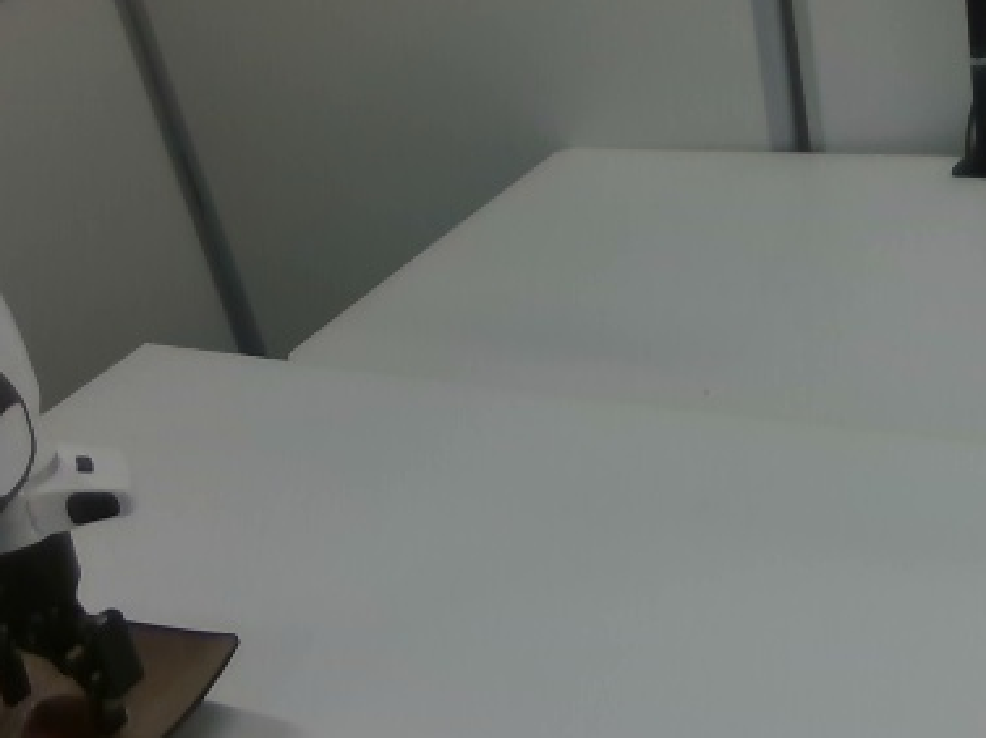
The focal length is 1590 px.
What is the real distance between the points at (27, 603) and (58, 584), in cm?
2.4
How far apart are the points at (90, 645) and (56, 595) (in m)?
0.041
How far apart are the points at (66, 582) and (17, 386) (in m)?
0.155
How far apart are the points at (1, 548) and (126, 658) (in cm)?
12.3
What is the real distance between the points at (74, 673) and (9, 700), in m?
0.101
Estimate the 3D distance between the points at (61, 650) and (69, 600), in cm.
4.1
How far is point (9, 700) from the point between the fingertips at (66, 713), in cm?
4.6
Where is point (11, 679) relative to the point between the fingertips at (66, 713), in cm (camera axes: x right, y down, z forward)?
-4.2, -2.5, 0.3
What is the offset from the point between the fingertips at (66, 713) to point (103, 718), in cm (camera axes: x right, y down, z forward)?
3.9, -0.1, -3.5
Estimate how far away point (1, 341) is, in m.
1.000
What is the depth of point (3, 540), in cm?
104.7
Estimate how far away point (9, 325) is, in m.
1.011
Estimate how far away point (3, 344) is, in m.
1.002
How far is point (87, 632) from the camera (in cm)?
109.1
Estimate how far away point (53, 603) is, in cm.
109.4
